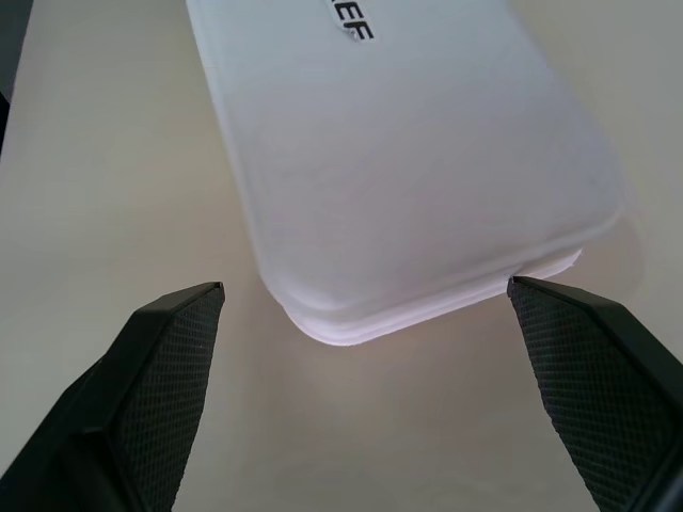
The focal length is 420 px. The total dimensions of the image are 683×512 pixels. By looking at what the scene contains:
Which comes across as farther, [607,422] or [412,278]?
[412,278]

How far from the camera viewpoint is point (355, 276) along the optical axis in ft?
0.32

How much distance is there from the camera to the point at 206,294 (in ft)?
0.29

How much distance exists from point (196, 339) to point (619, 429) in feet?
0.24

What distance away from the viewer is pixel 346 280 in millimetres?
96

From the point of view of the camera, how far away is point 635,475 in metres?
0.06

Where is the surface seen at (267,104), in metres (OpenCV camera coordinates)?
(-0.020, -0.043, 0.119)

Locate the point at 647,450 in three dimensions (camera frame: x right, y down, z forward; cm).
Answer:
(4.5, 2.8, 6.0)

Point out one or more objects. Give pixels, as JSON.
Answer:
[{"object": "box", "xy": [416, 160]}]

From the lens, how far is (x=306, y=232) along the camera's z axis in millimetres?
101

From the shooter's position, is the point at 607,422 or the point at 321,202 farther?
the point at 321,202

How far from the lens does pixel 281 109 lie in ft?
0.39

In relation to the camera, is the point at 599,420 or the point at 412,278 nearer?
the point at 599,420

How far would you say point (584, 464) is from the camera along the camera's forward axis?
74 millimetres

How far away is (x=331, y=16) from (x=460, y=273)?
93 millimetres

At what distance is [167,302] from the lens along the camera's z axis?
8.1cm

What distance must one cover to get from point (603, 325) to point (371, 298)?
0.147ft
